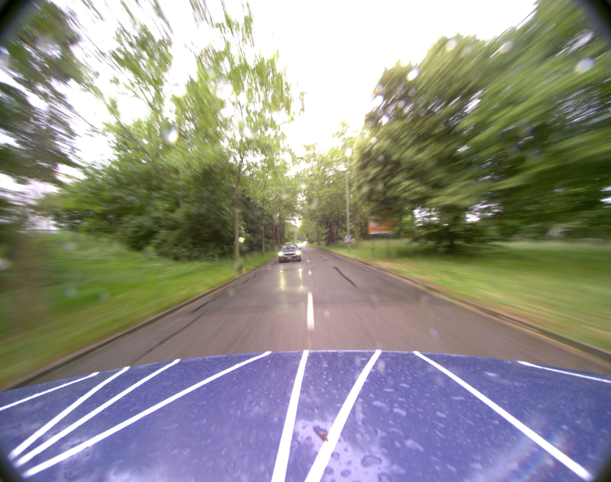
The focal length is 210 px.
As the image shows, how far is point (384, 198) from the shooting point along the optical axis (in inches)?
488

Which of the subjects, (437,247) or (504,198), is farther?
(437,247)

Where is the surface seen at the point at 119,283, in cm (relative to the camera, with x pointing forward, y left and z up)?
(825, 718, -154)

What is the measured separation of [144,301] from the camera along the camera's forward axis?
6.24 meters

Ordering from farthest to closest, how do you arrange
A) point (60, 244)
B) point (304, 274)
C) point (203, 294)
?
point (60, 244)
point (304, 274)
point (203, 294)

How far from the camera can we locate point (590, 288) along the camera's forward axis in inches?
197

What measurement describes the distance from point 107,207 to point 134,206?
560 centimetres

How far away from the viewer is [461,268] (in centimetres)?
940

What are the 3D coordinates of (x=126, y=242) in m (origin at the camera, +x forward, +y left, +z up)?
(15.62, 13.10, 0.07)

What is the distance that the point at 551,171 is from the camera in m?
5.58

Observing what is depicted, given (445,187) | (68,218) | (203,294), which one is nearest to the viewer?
(203,294)

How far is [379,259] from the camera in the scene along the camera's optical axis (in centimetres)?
1473

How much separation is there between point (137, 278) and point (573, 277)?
1453 centimetres

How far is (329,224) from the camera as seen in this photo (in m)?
51.6

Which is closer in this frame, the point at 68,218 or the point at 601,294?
the point at 601,294

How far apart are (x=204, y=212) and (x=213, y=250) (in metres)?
3.63

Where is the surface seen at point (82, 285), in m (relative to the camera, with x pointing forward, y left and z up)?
(7.24, 7.55, -1.42)

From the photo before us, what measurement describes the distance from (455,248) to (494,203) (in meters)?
4.97

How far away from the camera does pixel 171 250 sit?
55.2 feet

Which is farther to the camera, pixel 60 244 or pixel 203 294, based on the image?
pixel 60 244

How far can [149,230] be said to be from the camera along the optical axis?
15298 mm

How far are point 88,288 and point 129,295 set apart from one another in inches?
65.0

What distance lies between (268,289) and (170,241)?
11.3m
